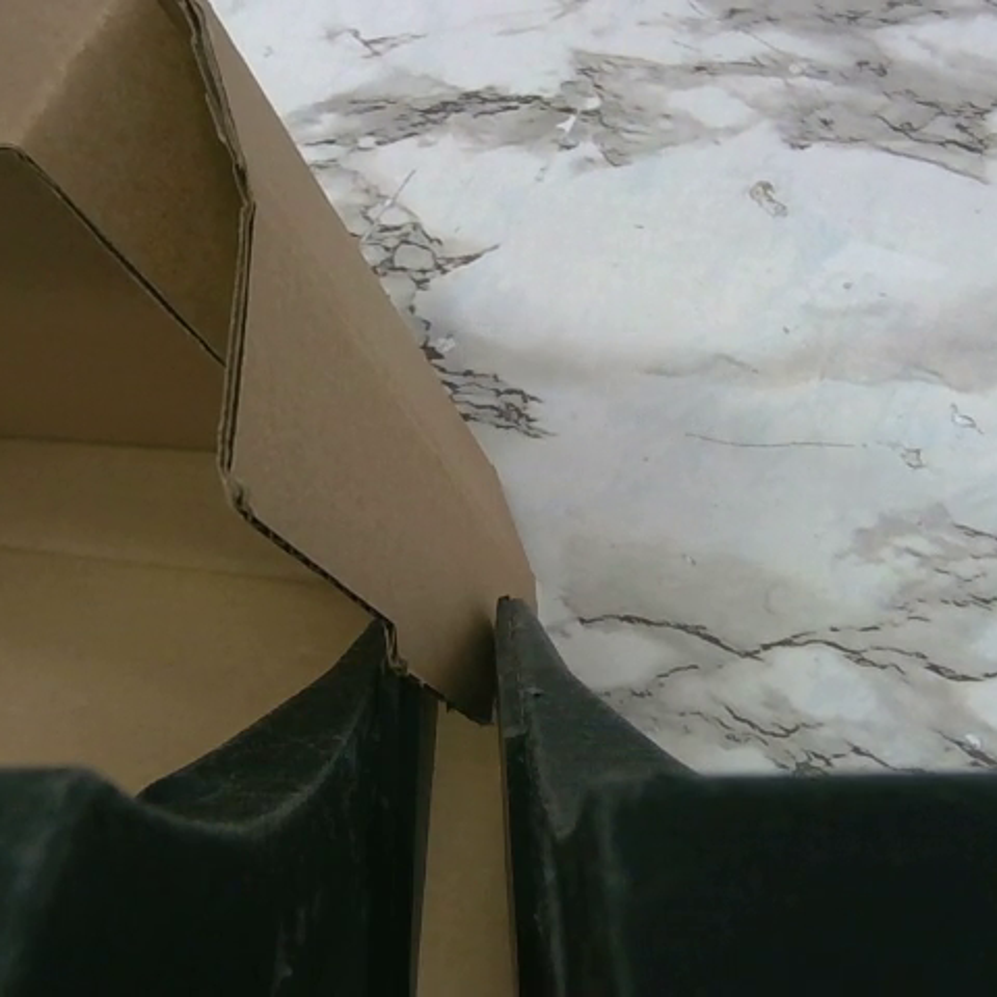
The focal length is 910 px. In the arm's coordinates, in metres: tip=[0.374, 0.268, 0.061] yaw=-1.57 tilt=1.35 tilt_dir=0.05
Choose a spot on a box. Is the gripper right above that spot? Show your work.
Box: at (9, 337)
Where the gripper would land: (463, 618)
Gap right in the image ≈ -0.080 m
Gap up in the image ≈ 0.051 m
Image right, in the arm's axes = (cos(yaw), sin(yaw)) = (cos(-1.57), sin(-1.57)) = (0.001, -1.000)
Image up, in the arm's axes = (-sin(yaw), cos(yaw)) = (1.000, 0.001)
Move = gap right × image right + gap up × image up = -0.080 × (0.001, -1.000) + 0.051 × (1.000, 0.001) = (0.051, 0.080) m
Target = tip + move = (0.374, 0.268) + (0.051, 0.080) = (0.425, 0.348) m
Distance to move = √(0.051² + 0.080²) = 0.095 m
Lined up (within 0.02 m)? 0.095 ≥ 0.02, so no
